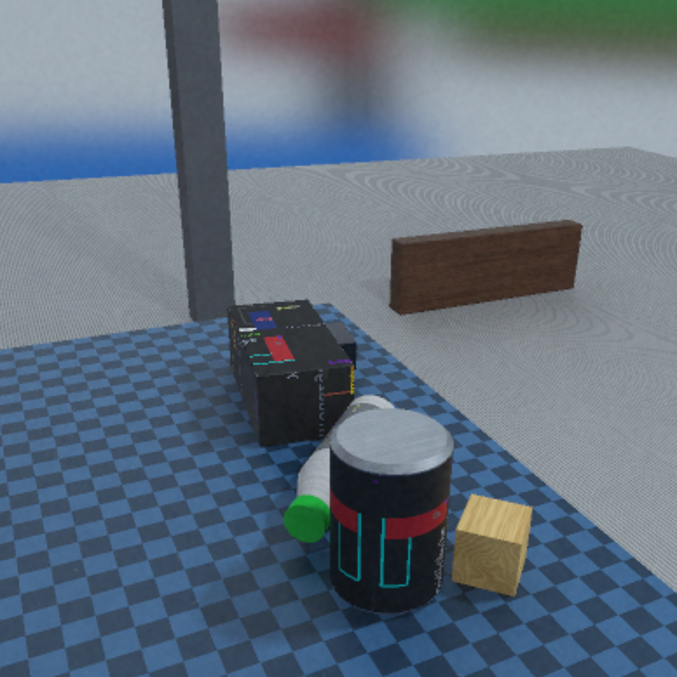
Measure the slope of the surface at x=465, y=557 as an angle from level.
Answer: Approximately 90 deg.
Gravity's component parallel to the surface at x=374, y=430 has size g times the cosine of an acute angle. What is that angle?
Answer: Approximately 90 deg.
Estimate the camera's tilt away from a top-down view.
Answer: Approximately 67 deg.
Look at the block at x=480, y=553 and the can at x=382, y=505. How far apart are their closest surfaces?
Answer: Approximately 0.6 centimetres.
